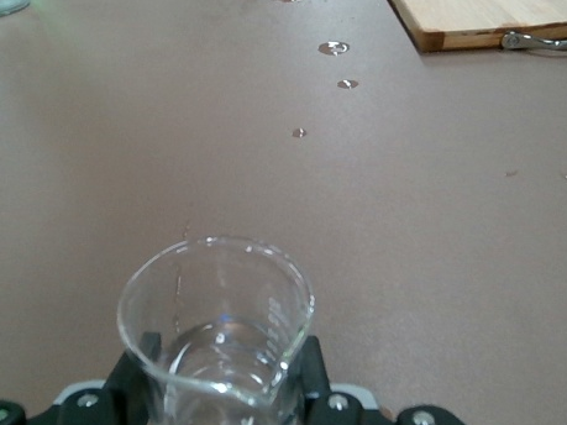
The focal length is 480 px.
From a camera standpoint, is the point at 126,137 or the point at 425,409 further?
the point at 126,137

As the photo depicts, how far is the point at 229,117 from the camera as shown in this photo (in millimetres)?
319

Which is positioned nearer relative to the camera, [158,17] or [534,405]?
[534,405]

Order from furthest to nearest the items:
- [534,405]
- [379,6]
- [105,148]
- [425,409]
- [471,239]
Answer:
1. [379,6]
2. [105,148]
3. [471,239]
4. [534,405]
5. [425,409]

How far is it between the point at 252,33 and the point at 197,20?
74 millimetres

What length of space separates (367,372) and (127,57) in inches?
13.38

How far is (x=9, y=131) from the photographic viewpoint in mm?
323

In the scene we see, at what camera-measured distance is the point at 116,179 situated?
27.5 centimetres

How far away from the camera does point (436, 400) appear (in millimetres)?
171

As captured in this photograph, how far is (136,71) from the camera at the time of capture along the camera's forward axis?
38.3 cm

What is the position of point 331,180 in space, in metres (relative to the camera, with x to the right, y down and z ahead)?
(0.026, -0.018, 0.263)

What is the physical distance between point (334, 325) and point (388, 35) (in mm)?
296

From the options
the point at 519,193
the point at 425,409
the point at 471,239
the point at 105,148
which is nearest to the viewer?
the point at 425,409

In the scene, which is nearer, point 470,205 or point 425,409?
point 425,409

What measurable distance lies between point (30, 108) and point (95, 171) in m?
0.115

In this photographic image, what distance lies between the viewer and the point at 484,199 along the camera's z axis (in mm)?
246

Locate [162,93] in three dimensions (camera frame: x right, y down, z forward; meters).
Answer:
(-0.091, -0.090, 0.351)

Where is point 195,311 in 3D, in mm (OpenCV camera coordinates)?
(-35, 39, 190)

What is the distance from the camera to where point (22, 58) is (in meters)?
0.419

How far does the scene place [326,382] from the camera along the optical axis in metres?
0.131

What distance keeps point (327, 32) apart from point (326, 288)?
0.924 feet

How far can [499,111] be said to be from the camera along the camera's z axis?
1.000 ft

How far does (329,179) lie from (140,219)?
0.104m
